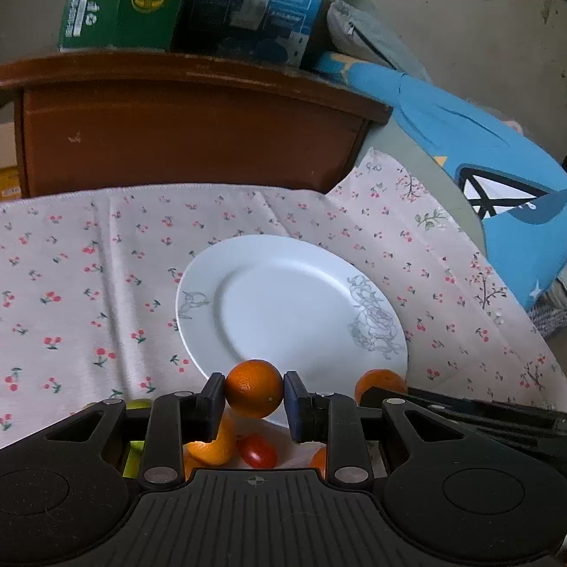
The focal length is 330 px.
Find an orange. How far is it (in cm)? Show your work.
Location: (255, 382)
Opposite edges: (254, 359), (254, 417)
Size in the image = 417 - 359 = 58 px
Actual size: about 2.6 cm
Distance = focal length * actual size / size in the image = 330 * 2.6 / 58 = 14.8 cm
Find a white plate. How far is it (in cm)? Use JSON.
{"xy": [279, 300], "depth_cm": 28.3}
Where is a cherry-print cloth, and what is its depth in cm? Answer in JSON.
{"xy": [42, 305], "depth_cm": 21.7}
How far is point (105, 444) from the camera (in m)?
0.068
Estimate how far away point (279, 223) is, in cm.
37.5
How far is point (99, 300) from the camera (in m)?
0.238
